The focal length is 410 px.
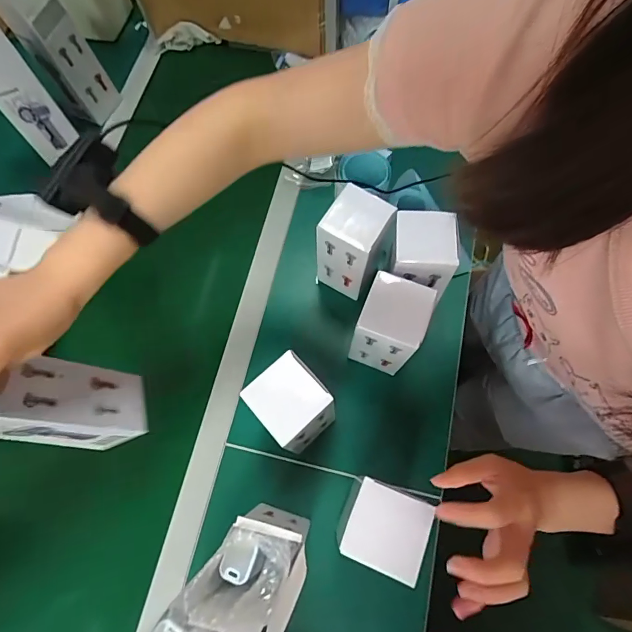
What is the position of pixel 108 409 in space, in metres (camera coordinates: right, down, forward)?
(-0.222, 0.101, 0.435)

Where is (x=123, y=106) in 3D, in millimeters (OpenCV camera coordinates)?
(-364, -395, 767)

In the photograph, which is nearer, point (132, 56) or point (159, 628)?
point (159, 628)

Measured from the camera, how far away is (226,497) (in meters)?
0.54

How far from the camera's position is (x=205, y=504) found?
53.0cm

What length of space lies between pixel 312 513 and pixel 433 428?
0.658ft

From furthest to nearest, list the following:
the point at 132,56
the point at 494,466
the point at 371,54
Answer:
the point at 132,56
the point at 494,466
the point at 371,54

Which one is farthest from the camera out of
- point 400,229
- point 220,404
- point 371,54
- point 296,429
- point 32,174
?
point 32,174

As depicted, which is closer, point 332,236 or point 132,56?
point 332,236

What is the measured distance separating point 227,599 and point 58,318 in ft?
0.97

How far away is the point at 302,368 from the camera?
0.43 m

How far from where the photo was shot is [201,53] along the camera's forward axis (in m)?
0.81

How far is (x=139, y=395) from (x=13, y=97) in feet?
1.61

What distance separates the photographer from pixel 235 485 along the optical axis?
54.0cm

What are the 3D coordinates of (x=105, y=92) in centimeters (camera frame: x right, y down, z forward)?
(-37.5, -40.0, 72.4)

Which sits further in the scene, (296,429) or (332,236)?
(332,236)

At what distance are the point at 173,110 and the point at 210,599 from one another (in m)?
0.93

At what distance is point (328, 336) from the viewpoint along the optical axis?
60.0 cm

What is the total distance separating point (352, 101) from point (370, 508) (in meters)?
0.35

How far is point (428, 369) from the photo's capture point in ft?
1.92

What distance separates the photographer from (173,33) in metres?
0.77

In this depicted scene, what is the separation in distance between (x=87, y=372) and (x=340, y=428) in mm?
327

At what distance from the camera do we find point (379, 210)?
0.48m
